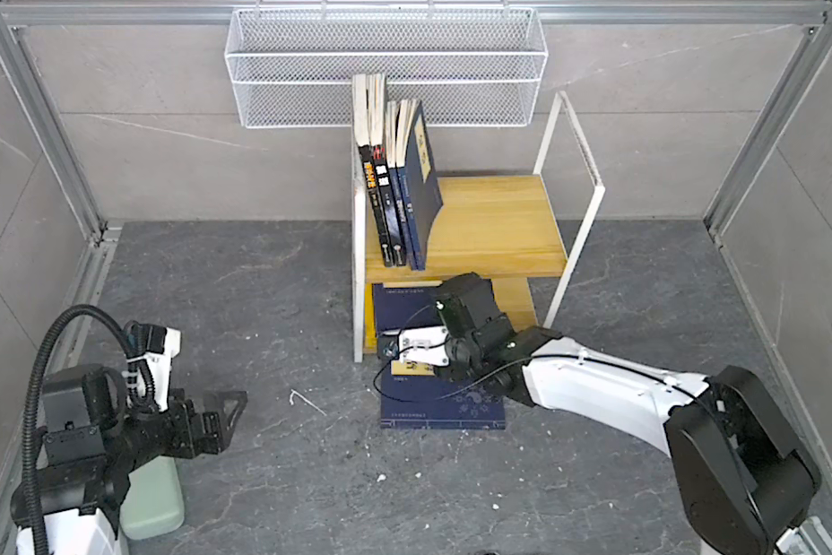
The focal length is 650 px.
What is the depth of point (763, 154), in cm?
111.7
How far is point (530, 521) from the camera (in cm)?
87.5
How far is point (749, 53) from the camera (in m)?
1.010
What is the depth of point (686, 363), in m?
1.041
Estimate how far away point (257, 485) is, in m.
0.907
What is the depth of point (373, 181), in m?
0.773
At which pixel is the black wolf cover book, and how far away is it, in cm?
(385, 184), 77.7 cm
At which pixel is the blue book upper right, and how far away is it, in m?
(399, 113), 0.816 m
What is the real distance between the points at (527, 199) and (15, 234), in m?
0.789
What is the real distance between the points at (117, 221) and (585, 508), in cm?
96.0
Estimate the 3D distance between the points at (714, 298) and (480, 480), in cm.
55.1
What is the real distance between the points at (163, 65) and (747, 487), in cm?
95.2
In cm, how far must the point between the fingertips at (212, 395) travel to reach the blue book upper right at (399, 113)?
42.0
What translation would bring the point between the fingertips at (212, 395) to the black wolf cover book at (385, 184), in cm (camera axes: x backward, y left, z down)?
2.5, -21.3, -25.6
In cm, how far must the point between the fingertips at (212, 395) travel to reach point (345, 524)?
25.5
